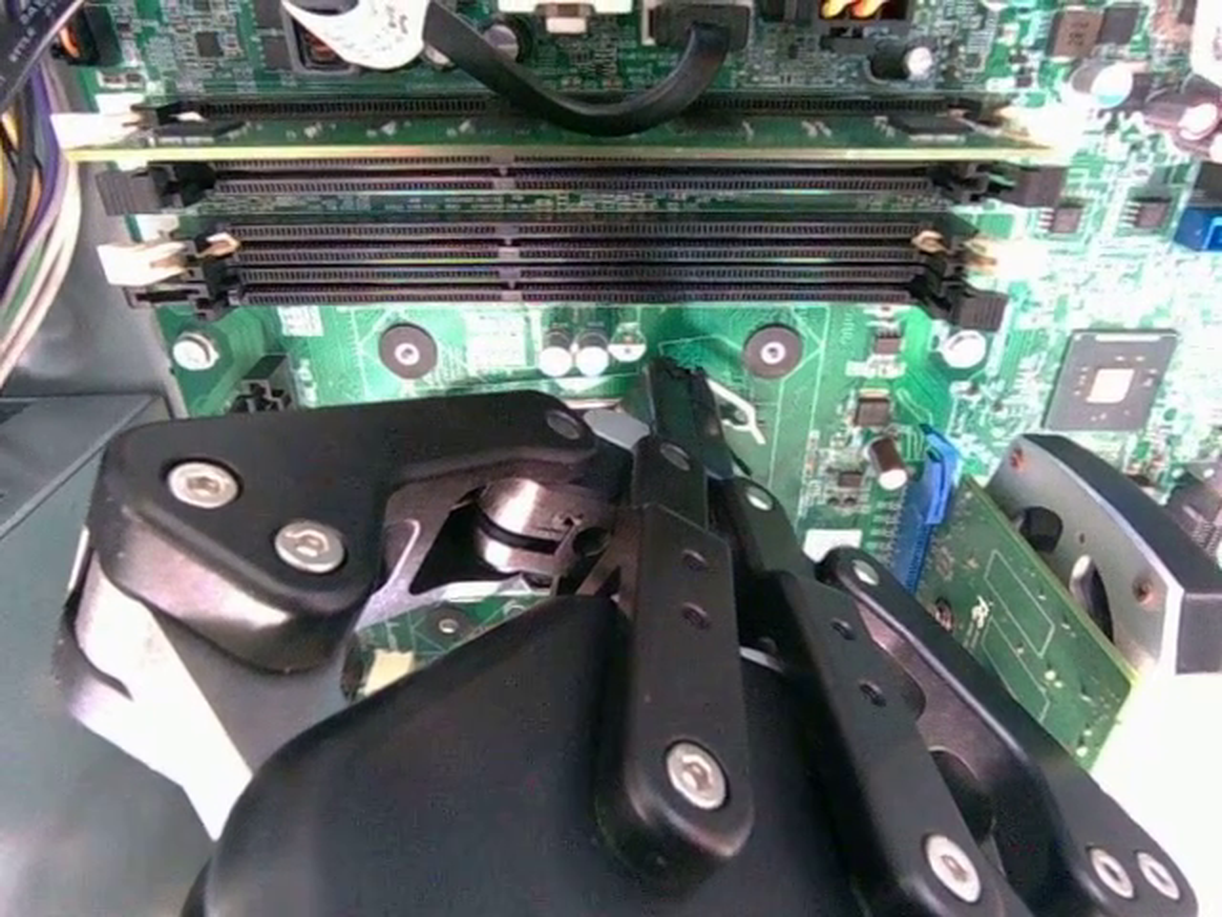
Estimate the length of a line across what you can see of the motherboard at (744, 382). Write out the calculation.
True size ~ 22.1 cm
Edge pixels: (176, 382), (1209, 382)
Size in pixels = 1209 - 176 = 1033 px
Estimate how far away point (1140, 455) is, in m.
0.169
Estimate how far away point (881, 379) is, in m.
0.160
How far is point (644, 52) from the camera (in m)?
0.129
